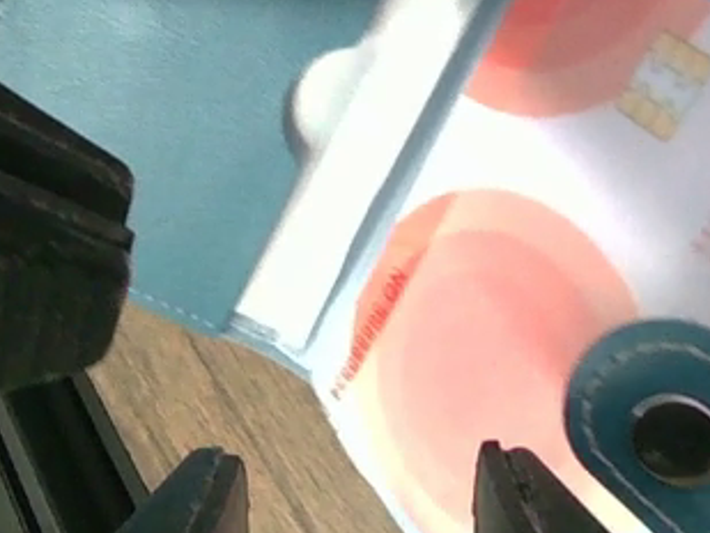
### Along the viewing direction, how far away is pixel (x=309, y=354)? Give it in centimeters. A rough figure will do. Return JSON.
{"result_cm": 16}

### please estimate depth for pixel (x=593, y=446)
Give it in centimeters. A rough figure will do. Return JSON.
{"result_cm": 10}

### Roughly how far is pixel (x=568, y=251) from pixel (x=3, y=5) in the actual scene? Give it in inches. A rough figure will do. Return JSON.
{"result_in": 4}

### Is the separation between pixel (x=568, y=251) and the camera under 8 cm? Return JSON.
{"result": false}

